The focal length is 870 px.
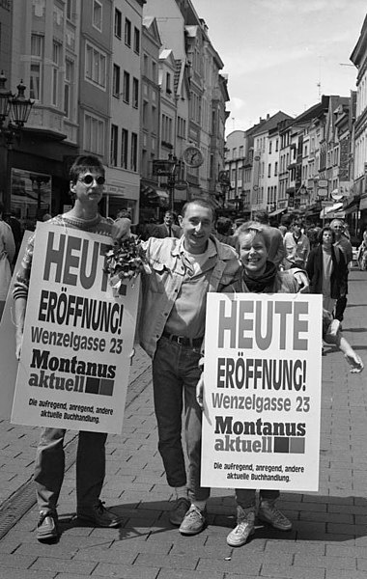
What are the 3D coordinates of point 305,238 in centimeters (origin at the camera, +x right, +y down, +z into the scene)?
(256, -106, 1822)

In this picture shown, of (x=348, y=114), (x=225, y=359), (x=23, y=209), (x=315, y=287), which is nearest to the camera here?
(x=225, y=359)

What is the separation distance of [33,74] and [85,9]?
6.57m

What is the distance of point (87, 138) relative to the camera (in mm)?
34062

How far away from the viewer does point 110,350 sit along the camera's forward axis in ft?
15.8

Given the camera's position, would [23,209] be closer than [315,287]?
No

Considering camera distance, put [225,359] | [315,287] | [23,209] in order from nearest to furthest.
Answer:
[225,359] < [315,287] < [23,209]

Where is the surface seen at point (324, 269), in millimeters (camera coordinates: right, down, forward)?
(2051, -289, 12703)

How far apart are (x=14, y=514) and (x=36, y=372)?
0.89 meters

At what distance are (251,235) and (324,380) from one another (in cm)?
557

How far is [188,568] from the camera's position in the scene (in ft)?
14.1

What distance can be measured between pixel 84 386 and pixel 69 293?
0.52 meters

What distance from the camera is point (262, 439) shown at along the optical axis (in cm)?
473

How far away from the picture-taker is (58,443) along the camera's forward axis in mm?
4781

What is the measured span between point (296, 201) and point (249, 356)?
5779cm

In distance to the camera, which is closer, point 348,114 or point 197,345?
point 197,345

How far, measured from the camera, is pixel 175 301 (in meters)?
4.80

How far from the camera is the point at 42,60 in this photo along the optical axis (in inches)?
1081

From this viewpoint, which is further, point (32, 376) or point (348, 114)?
point (348, 114)

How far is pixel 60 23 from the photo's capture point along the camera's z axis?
28.8m

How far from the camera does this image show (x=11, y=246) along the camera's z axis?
9.84m

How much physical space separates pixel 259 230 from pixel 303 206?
67.1m

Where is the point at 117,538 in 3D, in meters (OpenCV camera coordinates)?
(-0.36, 1.35, 4.71)
